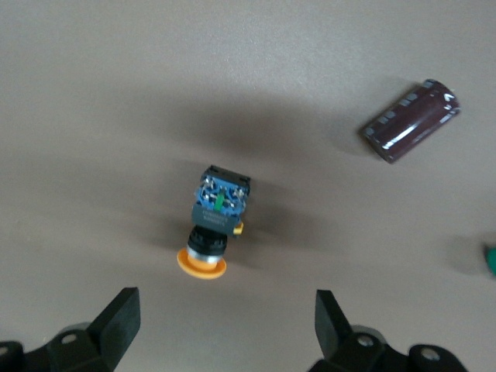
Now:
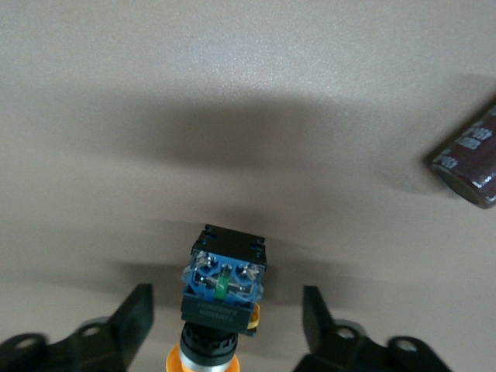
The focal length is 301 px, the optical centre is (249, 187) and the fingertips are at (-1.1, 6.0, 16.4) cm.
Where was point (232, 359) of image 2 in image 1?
[222, 257]
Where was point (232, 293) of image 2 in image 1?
[226, 207]
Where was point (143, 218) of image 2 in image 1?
[168, 158]
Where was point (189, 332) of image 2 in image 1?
[195, 233]
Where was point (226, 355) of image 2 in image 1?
[218, 250]
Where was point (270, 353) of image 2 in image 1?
[250, 264]
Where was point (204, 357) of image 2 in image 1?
[203, 249]
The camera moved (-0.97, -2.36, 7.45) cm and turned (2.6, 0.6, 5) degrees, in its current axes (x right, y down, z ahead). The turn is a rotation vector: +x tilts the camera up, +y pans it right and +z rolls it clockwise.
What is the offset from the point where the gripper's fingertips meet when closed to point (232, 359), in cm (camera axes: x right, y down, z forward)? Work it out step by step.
Match in image 1: (222, 257)
Lens distortion: small
Without the rotation = (222, 257) rotated by (-2.6, -0.6, -5) degrees = (225, 274)
Shift in y = 274 − 359 = -85 px
Pixels from centre = 274 − 187 = 87 px
Depth = (focal length × move down − pixels from centre × move ahead) ÷ shift = (301 × (-2.36) − 87 × 7.45) ÷ (-85) = (-710.36 − 648.15) ÷ (-85) = -1358.51 ÷ (-85) = 16.0 cm
Right of the camera = (x − centre x) × depth ÷ focal length = (232 − 249) × 16.0 ÷ 301 = -0.9 cm
Down from the camera = (y − centre y) × depth ÷ focal length = (359 − 187) × 16.0 ÷ 301 = 9.1 cm
From the fingertips = (right, down, depth) − fingertips = (-0.9, 9.1, 16.0) − (-1.1, 6.0, 16.4) = (0.2, 3.1, -0.4) cm
Would closing now pinch that exact spot? no
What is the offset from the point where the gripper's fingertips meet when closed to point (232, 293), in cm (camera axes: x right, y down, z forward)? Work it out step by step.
Match in image 1: (226, 207)
Lens distortion: small
Without the rotation = (226, 207) rotated by (-2.6, -0.6, -5) degrees = (225, 223)
Shift in y = 223 − 293 = -70 px
Pixels from centre = 223 − 187 = 36 px
Depth = (focal length × move down − pixels from centre × move ahead) ÷ shift = (301 × (-2.36) − 36 × 7.45) ÷ (-70) = (-710.36 − 268.2) ÷ (-70) = -978.56 ÷ (-70) = 14.0 cm
Right of the camera = (x − centre x) × depth ÷ focal length = (232 − 249) × 14.0 ÷ 301 = -0.8 cm
Down from the camera = (y − centre y) × depth ÷ focal length = (293 − 187) × 14.0 ÷ 301 = 4.9 cm
From the fingertips = (right, down, depth) − fingertips = (-0.8, 4.9, 14.0) − (-1.1, 6.0, 16.4) = (0.3, -1.1, -2.4) cm
Would closing now pinch that exact spot? maybe
